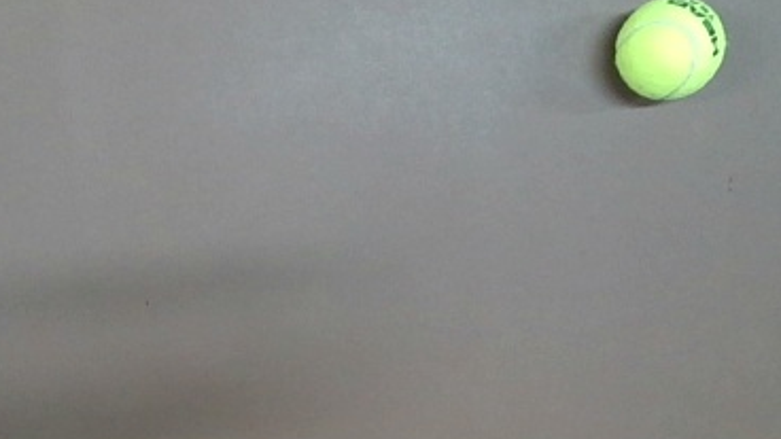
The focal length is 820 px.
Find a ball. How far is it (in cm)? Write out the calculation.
Pixel: (669, 43)
Edge pixels: (647, 2), (692, 91)
Size in the image = sqrt((692 - 647)**2 + (91 - 2)**2) = 100 px
Actual size ~ 6.5 cm
Distance = focal length * actual size / size in the image = 820 * 6.5 / 100 = 53.3 cm
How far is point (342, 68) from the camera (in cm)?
57.8
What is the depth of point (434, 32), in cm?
57.2
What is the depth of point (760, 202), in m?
0.591
